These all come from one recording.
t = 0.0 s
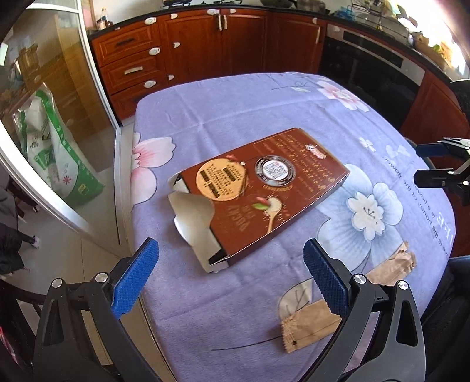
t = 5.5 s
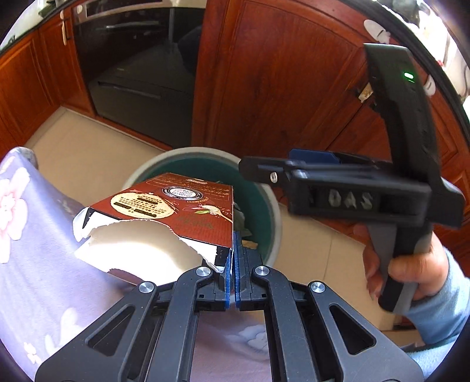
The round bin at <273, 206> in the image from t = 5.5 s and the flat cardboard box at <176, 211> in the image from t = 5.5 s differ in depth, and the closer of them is the flat cardboard box.
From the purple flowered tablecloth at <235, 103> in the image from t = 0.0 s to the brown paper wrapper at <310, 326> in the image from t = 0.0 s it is 34.8 cm.
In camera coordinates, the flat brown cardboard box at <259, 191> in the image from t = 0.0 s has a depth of 16.8 cm.
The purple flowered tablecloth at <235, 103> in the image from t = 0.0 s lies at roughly 30.9 cm from the camera.
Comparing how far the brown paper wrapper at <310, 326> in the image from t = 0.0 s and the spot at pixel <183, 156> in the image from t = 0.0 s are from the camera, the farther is the spot at pixel <183, 156> in the image from t = 0.0 s.
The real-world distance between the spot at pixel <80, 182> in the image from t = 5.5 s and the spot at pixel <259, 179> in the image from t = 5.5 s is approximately 86.2 cm.
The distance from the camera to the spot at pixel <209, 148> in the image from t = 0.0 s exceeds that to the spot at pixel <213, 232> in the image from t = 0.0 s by 9.0 cm.
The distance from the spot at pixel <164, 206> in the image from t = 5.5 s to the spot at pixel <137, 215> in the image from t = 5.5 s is 2.8 cm.
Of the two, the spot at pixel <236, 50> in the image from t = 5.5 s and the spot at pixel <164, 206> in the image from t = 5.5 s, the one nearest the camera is the spot at pixel <164, 206> in the image from t = 5.5 s.
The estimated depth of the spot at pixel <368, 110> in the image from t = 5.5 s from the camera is 26.0 cm.
